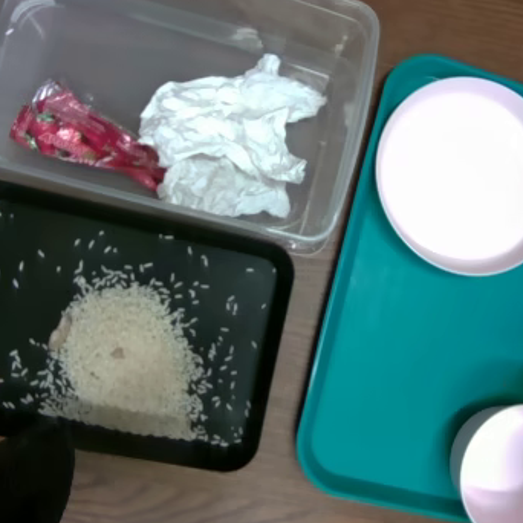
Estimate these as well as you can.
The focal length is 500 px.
<question>Align with the teal tray at (430,341): left or right? Format: JSON</question>
<answer>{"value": "right"}</answer>
<question>How much further along its pointing direction must the tool tip go to reach the level of the teal tray at (430,341) in cm? Format: JSON</question>
<answer>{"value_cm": 32}</answer>
<question>How much lateral travel brings the tool tip in line with the black tray at (9,219) in cm? Format: JSON Positive means left.</question>
<answer>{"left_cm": 25}</answer>
<question>Say the depth of the black tray at (9,219). Give it in cm. Format: JSON</question>
<answer>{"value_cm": 41}</answer>
